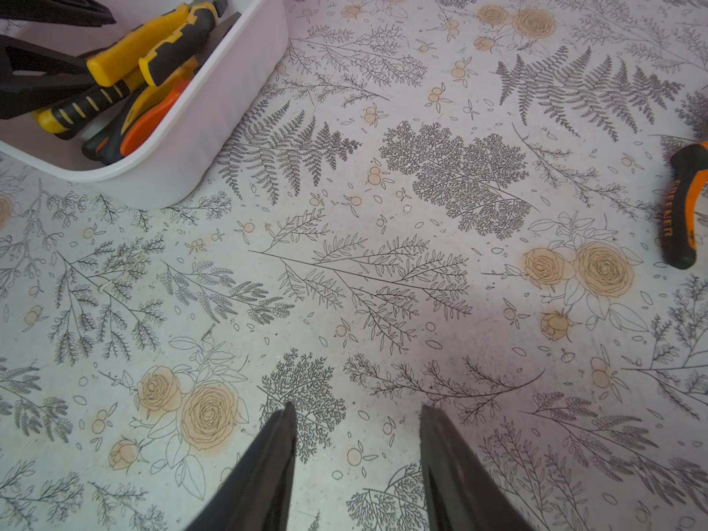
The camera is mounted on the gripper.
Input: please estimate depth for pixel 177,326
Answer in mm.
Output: It's roughly 218 mm from the lens.
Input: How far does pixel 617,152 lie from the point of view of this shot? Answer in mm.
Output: 241 mm or so.
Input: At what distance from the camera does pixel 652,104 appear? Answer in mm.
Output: Maybe 253 mm.
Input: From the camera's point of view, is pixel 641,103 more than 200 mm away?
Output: Yes
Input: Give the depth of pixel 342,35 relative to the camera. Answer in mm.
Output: Maybe 298 mm.
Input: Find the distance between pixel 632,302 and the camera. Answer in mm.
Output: Its depth is about 205 mm.
